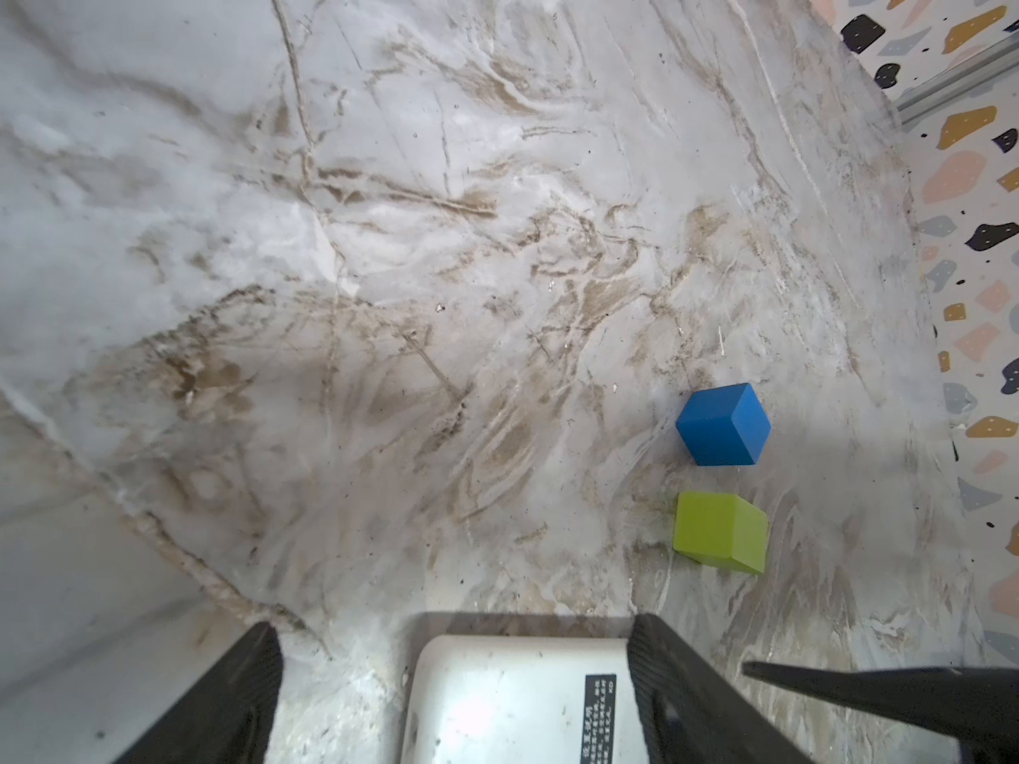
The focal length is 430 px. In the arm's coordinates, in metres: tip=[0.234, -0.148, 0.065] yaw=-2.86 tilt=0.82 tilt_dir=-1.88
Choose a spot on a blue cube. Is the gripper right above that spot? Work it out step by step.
Blue cube: pixel (723, 423)
Where the gripper would land: (359, 595)
Gap right in the image ≈ 0.179 m
Gap up in the image ≈ 0.063 m
Image right, in the arm's axes = (cos(yaw), sin(yaw)) = (cos(-2.86), sin(-2.86)) = (-0.961, -0.278)
Image up, in the arm's axes = (-sin(yaw), cos(yaw)) = (0.278, -0.961)
Move = gap right × image right + gap up × image up = 0.179 × (-0.961, -0.278) + 0.063 × (0.278, -0.961) = (-0.155, -0.110) m
Goal = tip + move = (0.234, -0.148) + (-0.155, -0.110) = (0.079, -0.258) m
Distance to move = √((-0.155)² + (-0.110)²) = 0.190 m
Lined up (within 0.02 m)? 0.190 ≥ 0.02, so no
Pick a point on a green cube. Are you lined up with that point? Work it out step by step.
Green cube: pixel (718, 523)
Where the gripper would land: (359, 595)
Gap right in the image ≈ 0.172 m
Gap up in the image ≈ 0.016 m
Image right, in the arm's axes = (cos(yaw), sin(yaw)) = (cos(-2.86), sin(-2.86)) = (-0.961, -0.278)
Image up, in the arm's axes = (-sin(yaw), cos(yaw)) = (0.278, -0.961)
Move = gap right × image right + gap up × image up = 0.172 × (-0.961, -0.278) + 0.016 × (0.278, -0.961) = (-0.161, -0.063) m
Goal = tip + move = (0.234, -0.148) + (-0.161, -0.063) = (0.073, -0.211) m
Distance to move = √((-0.161)² + (-0.063)²) = 0.173 m
Lined up (within 0.02 m)? 0.173 ≥ 0.02, so no
